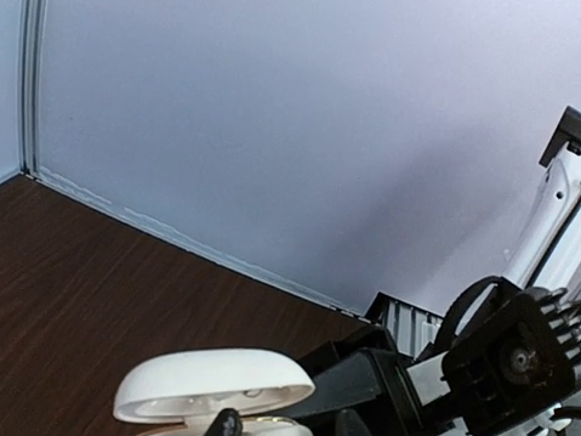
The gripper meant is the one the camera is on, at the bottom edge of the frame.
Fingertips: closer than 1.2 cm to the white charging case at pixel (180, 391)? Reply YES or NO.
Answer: NO
